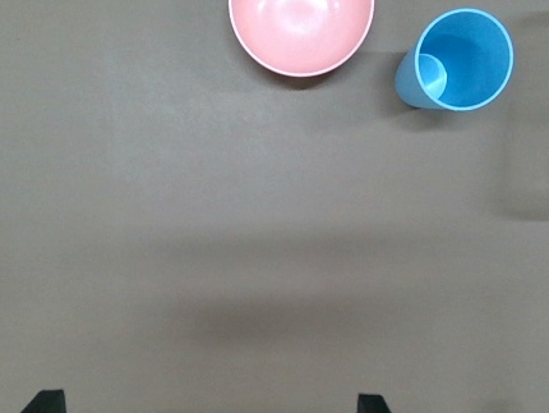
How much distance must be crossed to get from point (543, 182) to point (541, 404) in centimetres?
25.3

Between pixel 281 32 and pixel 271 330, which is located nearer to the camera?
pixel 281 32

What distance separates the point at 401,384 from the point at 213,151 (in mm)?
332

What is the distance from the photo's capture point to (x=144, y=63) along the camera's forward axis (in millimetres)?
509

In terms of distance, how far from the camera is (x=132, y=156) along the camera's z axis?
517 mm

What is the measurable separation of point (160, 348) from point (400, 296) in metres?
0.271

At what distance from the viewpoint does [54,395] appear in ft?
0.450

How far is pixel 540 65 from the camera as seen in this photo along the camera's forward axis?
0.532m

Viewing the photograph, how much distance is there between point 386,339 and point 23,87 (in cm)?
47.4

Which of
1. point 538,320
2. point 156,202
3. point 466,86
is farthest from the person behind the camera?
point 538,320

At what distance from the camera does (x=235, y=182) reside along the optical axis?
525 mm

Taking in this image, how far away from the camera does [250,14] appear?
487mm

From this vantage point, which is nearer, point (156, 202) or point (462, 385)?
point (156, 202)

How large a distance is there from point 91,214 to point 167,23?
0.703ft

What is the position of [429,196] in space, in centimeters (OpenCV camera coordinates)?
(16.5, -1.0, 53.8)

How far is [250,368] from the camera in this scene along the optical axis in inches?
21.44

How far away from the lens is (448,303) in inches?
21.65

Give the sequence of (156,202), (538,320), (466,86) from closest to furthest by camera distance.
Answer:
(466,86) < (156,202) < (538,320)

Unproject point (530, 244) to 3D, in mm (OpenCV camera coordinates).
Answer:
(278, 42, 549)

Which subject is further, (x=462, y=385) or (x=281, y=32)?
(x=462, y=385)

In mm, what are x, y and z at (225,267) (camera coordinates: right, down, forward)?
(-54, 67, 533)

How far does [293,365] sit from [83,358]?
0.234 metres

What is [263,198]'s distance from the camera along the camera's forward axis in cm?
52.8
